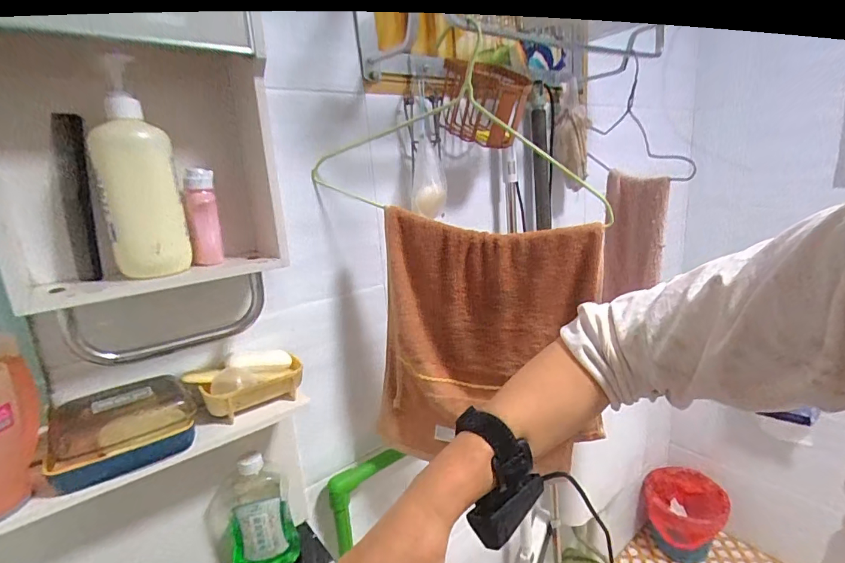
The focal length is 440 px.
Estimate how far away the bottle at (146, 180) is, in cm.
45.1
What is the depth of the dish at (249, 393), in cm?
58.1
